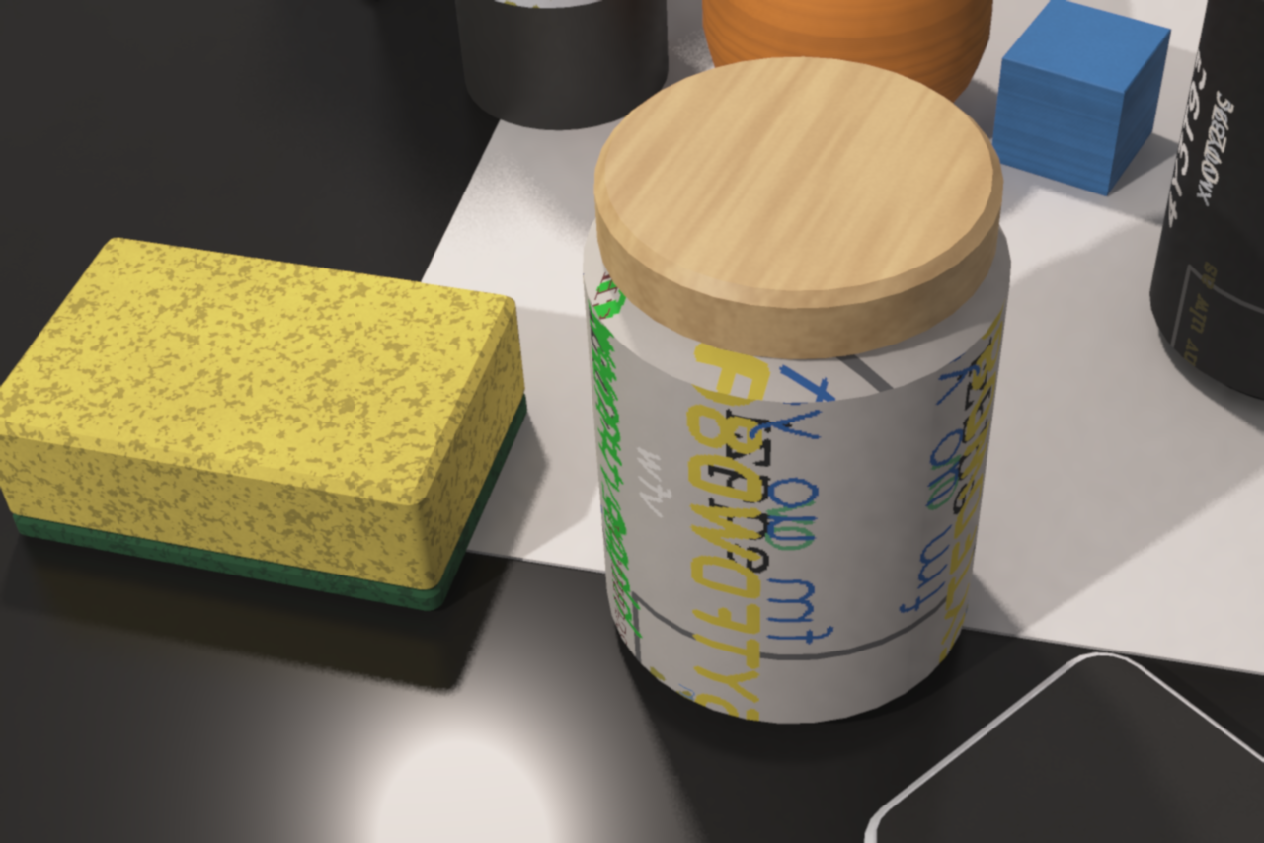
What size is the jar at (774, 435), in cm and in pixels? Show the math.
True span ≈ 12.9 cm
Edge pixels: (738, 715), (824, 59)
Span in the image = sqrt((824 - 738)^2 + (715 - 59)^2) = 662 px
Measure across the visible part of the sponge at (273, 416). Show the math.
True span ≈ 11.0 cm
Edge pixels: (14, 368), (505, 460)
Span in the image = sqrt((505 - 14)^2 + (460 - 368)^2) = 500 px
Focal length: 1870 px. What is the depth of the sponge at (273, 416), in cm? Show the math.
Depth = focal length * true span / span in the image = 1870 * 11.0 / 500 = 41.1 cm
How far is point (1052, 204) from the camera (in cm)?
49.6
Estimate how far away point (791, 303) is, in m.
0.300
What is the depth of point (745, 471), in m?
0.324
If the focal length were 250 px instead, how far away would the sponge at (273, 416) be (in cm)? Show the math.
Depth = focal length * true span / span in the image = 250 * 11.0 / 500 = 5.5 cm
